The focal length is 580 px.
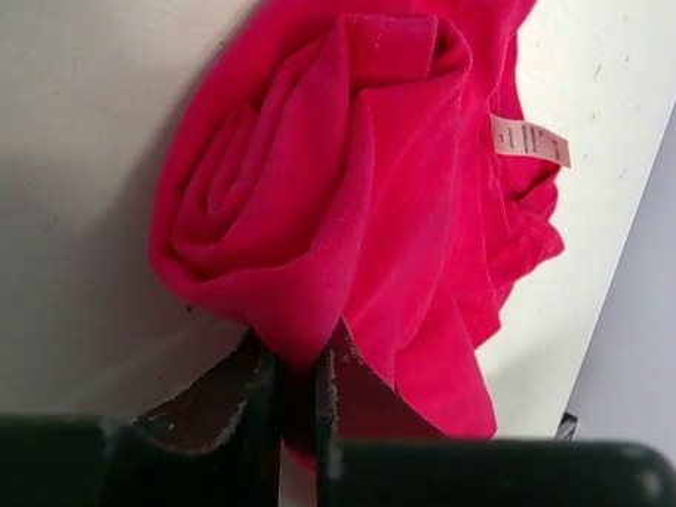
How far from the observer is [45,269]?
0.13 metres

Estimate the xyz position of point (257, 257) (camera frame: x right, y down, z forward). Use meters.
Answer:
(-0.019, 0.001, 0.134)

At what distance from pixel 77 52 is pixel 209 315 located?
86 mm

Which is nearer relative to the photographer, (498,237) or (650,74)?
(498,237)

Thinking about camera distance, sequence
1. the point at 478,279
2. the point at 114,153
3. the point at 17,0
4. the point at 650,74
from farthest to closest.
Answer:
the point at 650,74, the point at 478,279, the point at 114,153, the point at 17,0

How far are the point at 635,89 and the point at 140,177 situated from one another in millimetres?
455

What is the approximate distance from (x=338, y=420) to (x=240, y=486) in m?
0.02

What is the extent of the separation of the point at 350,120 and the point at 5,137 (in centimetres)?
7.8

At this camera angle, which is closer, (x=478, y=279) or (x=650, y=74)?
(x=478, y=279)

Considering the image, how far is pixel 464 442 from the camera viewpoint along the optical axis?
3.4 cm

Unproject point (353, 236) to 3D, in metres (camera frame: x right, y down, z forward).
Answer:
(0.004, -0.004, 0.135)

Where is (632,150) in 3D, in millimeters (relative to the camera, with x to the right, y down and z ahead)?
(271, -95, 534)

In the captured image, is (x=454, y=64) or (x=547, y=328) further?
(x=547, y=328)

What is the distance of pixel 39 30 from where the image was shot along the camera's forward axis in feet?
0.38

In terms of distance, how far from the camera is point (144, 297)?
0.517 ft

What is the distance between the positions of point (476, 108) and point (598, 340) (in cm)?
62.1

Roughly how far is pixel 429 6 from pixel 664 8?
36.9cm

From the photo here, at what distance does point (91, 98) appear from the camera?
127mm

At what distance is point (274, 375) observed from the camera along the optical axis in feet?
0.35

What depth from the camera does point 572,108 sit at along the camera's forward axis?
1.217 ft

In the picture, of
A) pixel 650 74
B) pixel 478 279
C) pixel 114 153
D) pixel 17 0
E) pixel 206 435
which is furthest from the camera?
pixel 650 74

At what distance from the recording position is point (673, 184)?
2.249ft

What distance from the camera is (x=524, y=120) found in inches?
11.62
